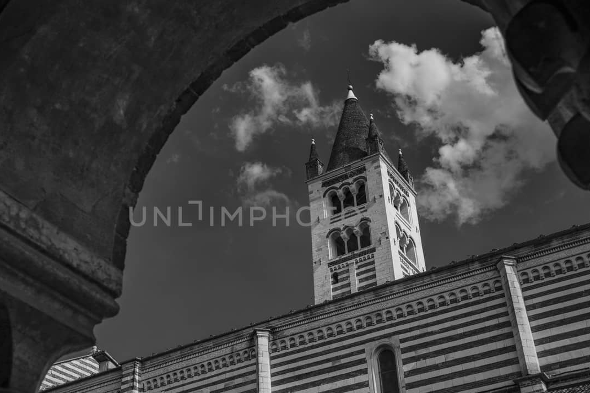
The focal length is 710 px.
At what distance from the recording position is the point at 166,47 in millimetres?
3683

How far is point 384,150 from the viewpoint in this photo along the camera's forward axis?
39.3 meters

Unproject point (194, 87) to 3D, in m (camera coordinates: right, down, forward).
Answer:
(-0.56, -0.61, 3.95)

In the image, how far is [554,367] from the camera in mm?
18235

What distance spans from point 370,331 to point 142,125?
1855cm

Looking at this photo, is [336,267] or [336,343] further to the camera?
[336,267]

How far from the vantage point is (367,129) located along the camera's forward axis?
41.1 m

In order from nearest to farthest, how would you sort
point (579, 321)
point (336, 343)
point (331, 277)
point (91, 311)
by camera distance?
1. point (91, 311)
2. point (579, 321)
3. point (336, 343)
4. point (331, 277)

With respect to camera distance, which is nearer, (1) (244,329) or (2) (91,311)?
(2) (91,311)

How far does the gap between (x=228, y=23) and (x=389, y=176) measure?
1365 inches

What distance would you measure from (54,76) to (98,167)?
54cm

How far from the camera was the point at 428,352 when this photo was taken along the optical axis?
20.1 metres

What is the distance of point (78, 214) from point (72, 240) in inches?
6.9

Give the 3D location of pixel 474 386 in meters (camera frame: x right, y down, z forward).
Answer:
(4.72, 5.03, 18.85)

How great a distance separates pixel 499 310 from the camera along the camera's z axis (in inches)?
779

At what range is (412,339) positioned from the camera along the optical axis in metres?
20.6

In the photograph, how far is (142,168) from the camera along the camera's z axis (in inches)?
152

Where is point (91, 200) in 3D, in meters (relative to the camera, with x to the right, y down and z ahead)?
(-1.07, 0.02, 3.64)

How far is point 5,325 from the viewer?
316 centimetres

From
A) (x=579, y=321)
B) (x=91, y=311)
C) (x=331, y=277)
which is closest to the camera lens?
(x=91, y=311)

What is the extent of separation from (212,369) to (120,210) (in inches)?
820

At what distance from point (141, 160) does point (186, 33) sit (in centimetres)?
73

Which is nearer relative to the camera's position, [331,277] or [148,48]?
[148,48]
